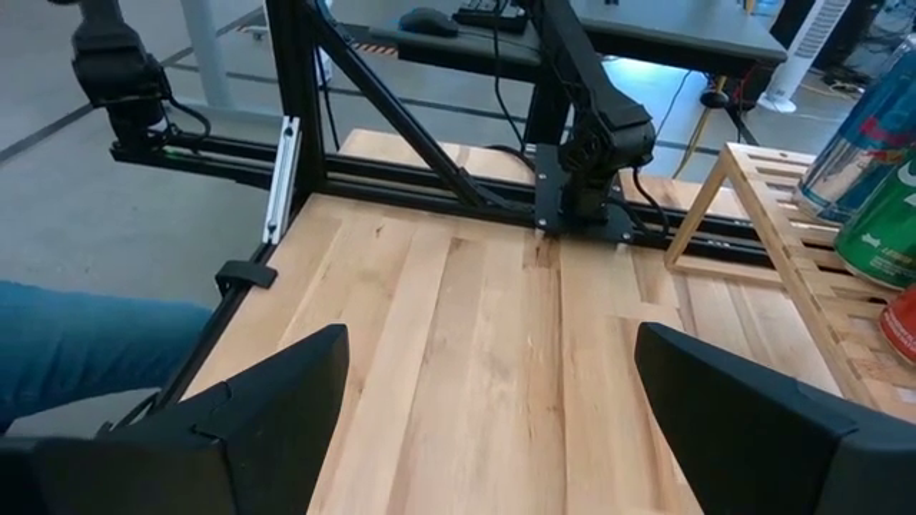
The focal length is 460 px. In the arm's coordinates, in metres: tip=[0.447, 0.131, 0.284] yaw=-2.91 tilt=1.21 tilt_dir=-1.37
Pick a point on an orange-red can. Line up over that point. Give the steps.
Orange-red can: at (898, 315)
Where the gripper would land: below the picture
Offset right in the picture ~ 0.272 m
Offset up in the picture ~ 0.123 m
Picture right, in the arm's axes = (cos(yaw), sin(yaw)) = (cos(-2.91), sin(-2.91)) = (-0.973, -0.230)
Picture up, in the arm's axes = (-sin(yaw), cos(yaw)) = (0.230, -0.973)
Move = offset right * picture right + offset up * picture up = 0.272 * (-0.973, -0.230) + 0.123 * (0.230, -0.973) = (-0.236, -0.182) m
Goal = tip + move = (0.447, 0.131) + (-0.236, -0.182) = (0.211, -0.051) m
Length of the move = sqrt((-0.236)**2 + (-0.182)**2) = 0.298 m
Already lined up (within 0.02 m)? 0.298 >= 0.02, so no
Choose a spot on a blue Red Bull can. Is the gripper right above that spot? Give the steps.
Blue Red Bull can: at (866, 150)
Where the gripper would land: below the picture
Offset right in the picture ~ 0.303 m
Offset up in the picture ~ 0.245 m
Picture right, in the arm's axes = (cos(yaw), sin(yaw)) = (cos(-2.91), sin(-2.91)) = (-0.973, -0.230)
Picture up, in the arm's axes = (-sin(yaw), cos(yaw)) = (0.230, -0.973)
Move = offset right * picture right + offset up * picture up = 0.303 * (-0.973, -0.230) + 0.245 * (0.230, -0.973) = (-0.238, -0.308) m
Goal = tip + move = (0.447, 0.131) + (-0.238, -0.308) = (0.209, -0.177) m
Length of the move = sqrt((-0.238)**2 + (-0.308)**2) = 0.389 m
Lined up (within 0.02 m)? 0.389 >= 0.02, so no
